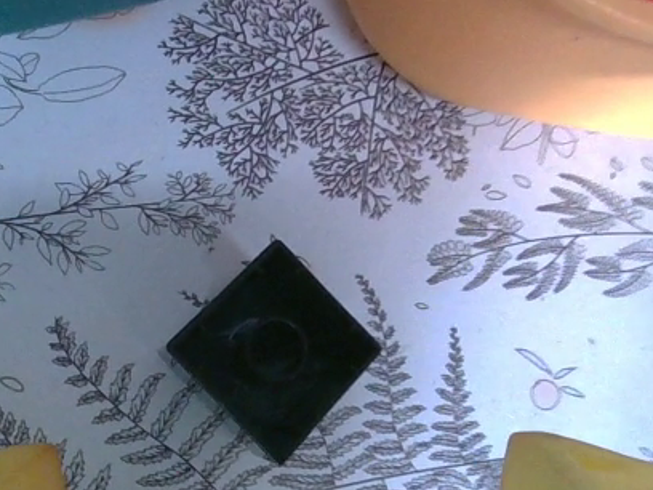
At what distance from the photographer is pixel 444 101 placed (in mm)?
177

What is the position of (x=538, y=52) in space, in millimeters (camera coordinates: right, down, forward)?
(44, -41, 135)

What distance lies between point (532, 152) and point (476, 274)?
1.65 inches

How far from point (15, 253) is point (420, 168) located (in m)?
0.103

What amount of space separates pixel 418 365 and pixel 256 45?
9.1cm

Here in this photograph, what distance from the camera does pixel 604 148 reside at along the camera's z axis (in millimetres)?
193

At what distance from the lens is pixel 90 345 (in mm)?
131

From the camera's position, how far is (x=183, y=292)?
0.462ft

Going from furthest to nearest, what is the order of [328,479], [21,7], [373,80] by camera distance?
1. [373,80]
2. [328,479]
3. [21,7]

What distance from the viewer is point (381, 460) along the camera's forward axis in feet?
0.486

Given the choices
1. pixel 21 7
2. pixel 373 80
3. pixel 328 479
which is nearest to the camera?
pixel 21 7

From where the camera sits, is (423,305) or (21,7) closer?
(21,7)

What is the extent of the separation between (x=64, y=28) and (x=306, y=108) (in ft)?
0.205

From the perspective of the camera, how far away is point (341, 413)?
0.481ft

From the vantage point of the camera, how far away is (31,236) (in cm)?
13.2

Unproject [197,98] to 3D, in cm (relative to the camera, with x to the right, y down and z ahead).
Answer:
(-3.2, -3.6, 15.2)

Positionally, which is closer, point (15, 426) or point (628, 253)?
point (15, 426)

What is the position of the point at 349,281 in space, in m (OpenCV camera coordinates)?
(0.006, 0.009, 0.155)

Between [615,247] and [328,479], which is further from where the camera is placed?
[615,247]

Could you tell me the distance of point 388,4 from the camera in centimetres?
14.7

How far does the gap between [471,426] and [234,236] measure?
7.5cm

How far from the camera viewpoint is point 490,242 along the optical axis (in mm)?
172
